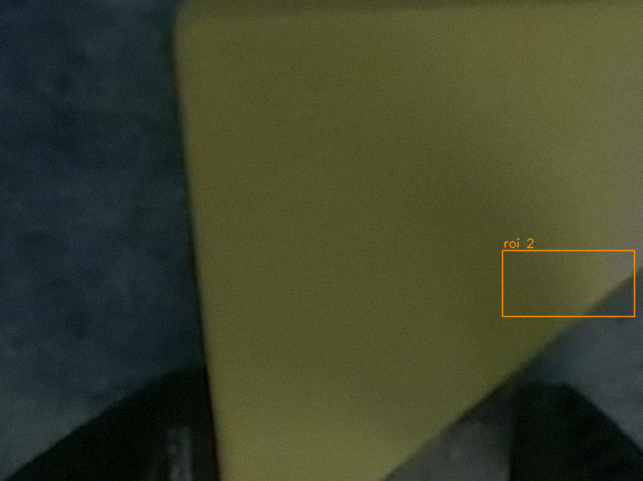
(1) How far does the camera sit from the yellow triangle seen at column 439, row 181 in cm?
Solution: approximately 9.9 cm
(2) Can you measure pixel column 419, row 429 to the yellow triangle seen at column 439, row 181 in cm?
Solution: approximately 2.9 cm
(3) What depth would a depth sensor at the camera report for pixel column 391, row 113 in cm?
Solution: approximately 9.5 cm
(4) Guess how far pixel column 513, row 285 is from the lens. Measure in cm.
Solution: approximately 10.4 cm
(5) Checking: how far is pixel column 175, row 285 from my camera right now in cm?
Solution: approximately 11.0 cm
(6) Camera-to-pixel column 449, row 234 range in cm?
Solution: approximately 10.1 cm
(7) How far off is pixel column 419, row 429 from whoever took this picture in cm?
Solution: approximately 11.2 cm
